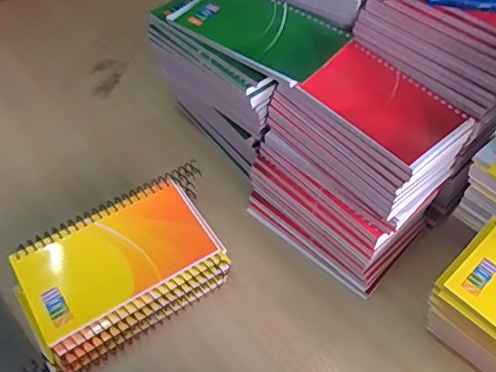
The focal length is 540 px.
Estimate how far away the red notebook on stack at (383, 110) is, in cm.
39.9
